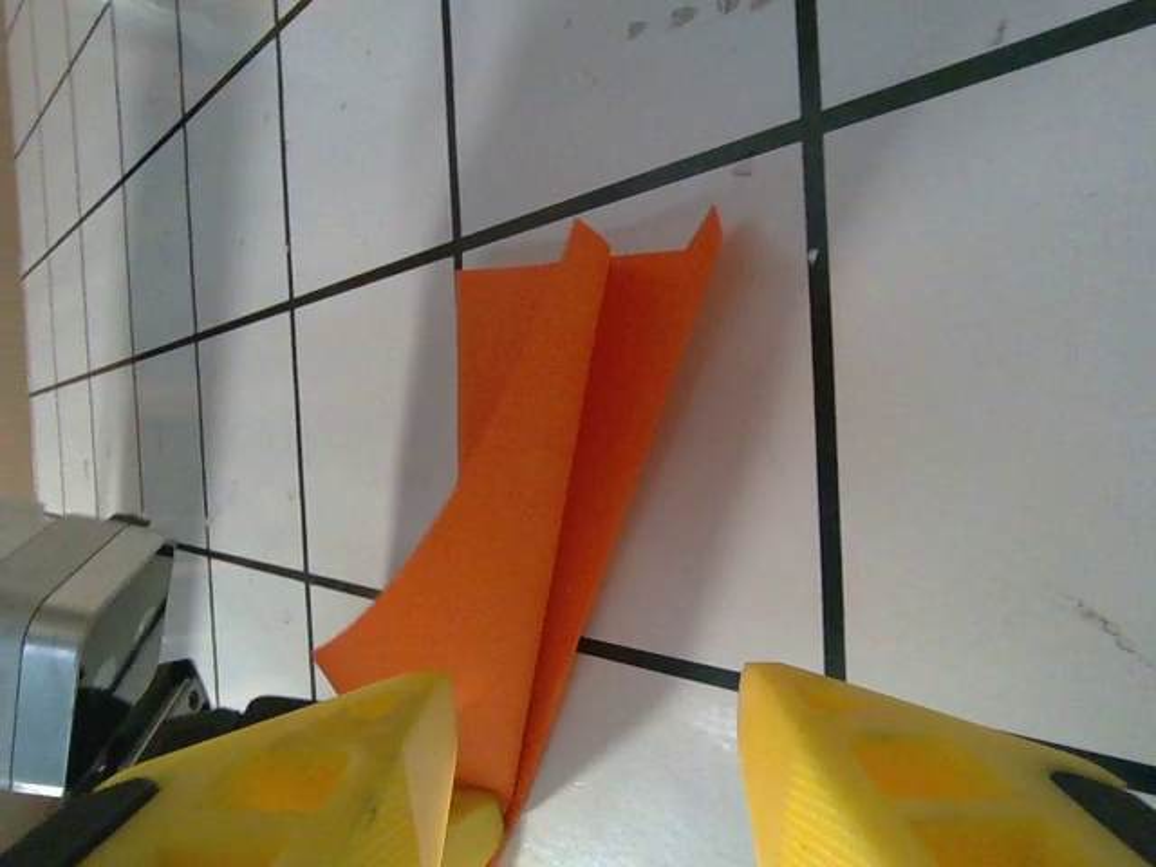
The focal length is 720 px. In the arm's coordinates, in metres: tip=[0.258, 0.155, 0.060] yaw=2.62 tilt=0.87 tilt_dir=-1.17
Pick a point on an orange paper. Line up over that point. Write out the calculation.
Orange paper: at (571, 344)
Spot straight below the gripper: (785, 629)
Error right in the image: about -0.034 m
Error up in the image: about 0.054 m
Image right, in the arm's axes = (cos(yaw), sin(yaw)) = (cos(2.62), sin(2.62)) = (-0.867, 0.498)
Image up, in the arm's axes = (-sin(yaw), cos(yaw)) = (-0.498, -0.867)
Move = error right * image right + error up * image up = -0.034 * (-0.867, 0.498) + 0.054 * (-0.498, -0.867) = (0.003, -0.064) m
Target = tip + move = (0.258, 0.155) + (0.003, -0.064) = (0.261, 0.091) m
Length of the move = sqrt(0.003^2 + (-0.064)^2) = 0.064 m
Lined up before moving (within 0.02 m)? 0.064 >= 0.02, so no
